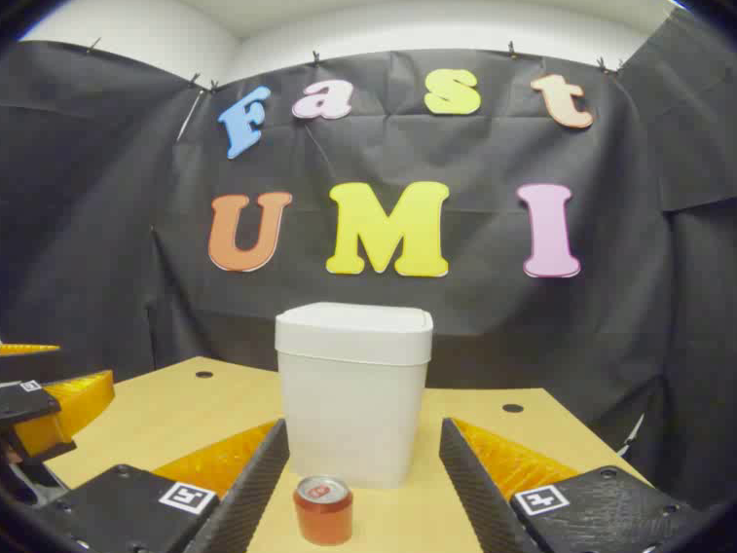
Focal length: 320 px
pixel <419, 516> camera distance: 303 mm
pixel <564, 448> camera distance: 427 mm
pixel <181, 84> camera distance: 974 mm
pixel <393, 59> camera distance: 936 mm
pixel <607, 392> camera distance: 677 mm
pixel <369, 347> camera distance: 347 mm
